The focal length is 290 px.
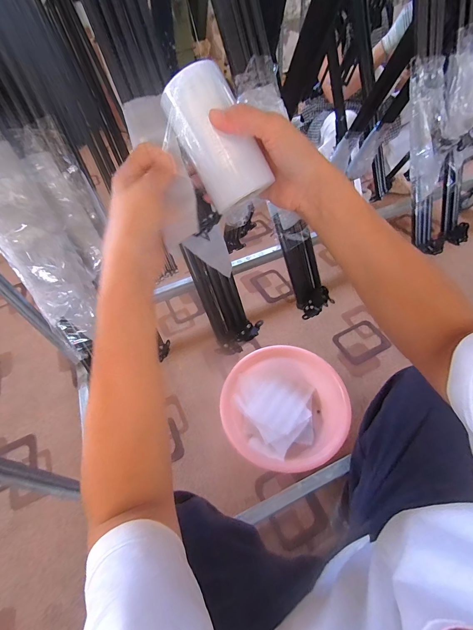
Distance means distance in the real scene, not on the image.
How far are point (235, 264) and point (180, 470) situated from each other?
60.4 cm

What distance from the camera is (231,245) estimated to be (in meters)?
0.790

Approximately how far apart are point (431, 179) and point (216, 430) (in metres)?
0.839

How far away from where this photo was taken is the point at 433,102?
0.363m

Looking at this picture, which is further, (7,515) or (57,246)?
(7,515)

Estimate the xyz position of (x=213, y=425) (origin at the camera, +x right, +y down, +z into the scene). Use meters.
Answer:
(-0.074, 0.360, 0.933)

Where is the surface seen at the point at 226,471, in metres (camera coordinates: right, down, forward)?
(-0.029, 0.464, 0.847)

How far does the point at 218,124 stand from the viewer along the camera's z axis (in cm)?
22.1

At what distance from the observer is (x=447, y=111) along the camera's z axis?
38.0cm

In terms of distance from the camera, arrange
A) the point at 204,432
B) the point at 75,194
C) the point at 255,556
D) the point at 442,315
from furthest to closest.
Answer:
1. the point at 204,432
2. the point at 255,556
3. the point at 75,194
4. the point at 442,315

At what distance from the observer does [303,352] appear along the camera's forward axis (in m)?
0.904

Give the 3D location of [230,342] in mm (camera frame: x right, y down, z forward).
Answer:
(-8, 35, 362)

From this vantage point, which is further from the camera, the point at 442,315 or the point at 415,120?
the point at 415,120

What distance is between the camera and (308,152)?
9.27 inches

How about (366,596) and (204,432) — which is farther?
(204,432)

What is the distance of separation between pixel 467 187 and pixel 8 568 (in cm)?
237.3

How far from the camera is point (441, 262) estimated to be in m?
1.233

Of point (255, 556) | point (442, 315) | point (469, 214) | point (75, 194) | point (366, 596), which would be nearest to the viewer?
point (366, 596)

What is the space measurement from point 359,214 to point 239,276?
1069 millimetres

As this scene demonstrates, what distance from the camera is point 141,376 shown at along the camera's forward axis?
0.238 meters

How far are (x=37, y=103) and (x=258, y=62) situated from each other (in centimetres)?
21.0

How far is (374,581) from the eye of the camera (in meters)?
0.200

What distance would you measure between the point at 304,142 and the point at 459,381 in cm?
23.4
